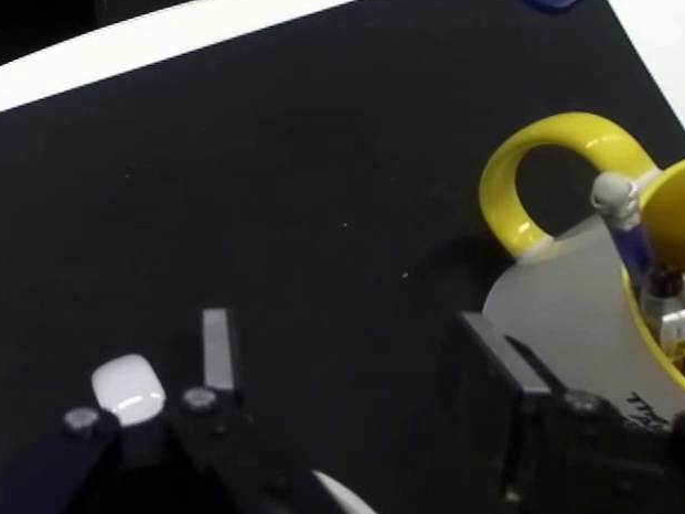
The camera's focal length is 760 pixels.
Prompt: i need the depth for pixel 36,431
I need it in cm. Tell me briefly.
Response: Looking through the camera, pixel 36,431 is about 26.2 cm away.

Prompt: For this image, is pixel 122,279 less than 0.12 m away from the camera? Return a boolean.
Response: False

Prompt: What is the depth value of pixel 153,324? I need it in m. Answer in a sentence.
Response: From the viewpoint of this photo, pixel 153,324 is 0.284 m away.

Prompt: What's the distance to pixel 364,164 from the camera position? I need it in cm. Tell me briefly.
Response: Measured from the camera, pixel 364,164 is 32.7 cm away.

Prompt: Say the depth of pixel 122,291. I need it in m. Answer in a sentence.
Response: Relative to the camera, pixel 122,291 sits at a depth of 0.285 m.

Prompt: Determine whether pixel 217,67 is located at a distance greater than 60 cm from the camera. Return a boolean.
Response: False

